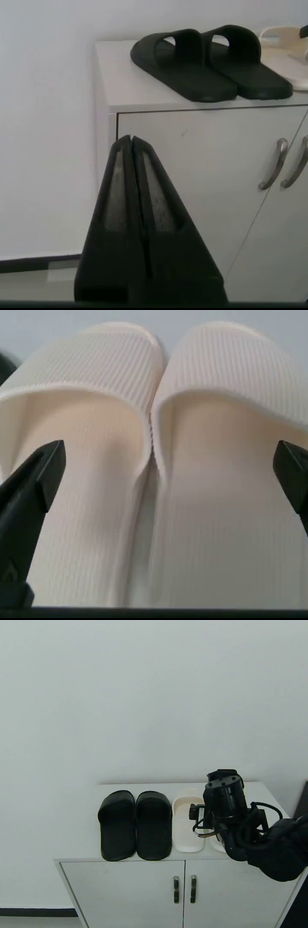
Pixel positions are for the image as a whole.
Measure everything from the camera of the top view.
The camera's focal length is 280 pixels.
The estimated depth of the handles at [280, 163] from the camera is 18.5 inches.
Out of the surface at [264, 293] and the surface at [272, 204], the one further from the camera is the surface at [264, 293].
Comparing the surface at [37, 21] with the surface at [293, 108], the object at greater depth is the surface at [37, 21].
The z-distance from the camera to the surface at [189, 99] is 14.7 inches.
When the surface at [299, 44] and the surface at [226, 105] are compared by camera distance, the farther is the surface at [299, 44].
